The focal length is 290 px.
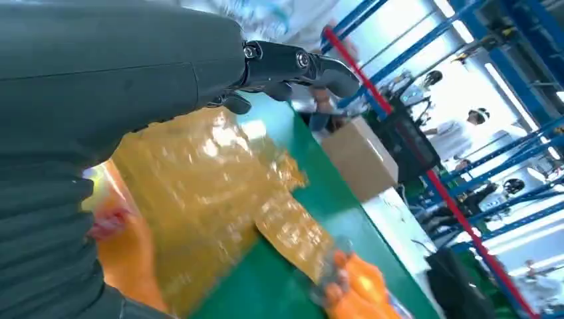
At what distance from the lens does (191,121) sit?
43.2 cm

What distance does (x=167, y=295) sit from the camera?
253 mm

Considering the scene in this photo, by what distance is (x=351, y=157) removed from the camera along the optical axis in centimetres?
76.9

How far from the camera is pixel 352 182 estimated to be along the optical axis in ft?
2.54
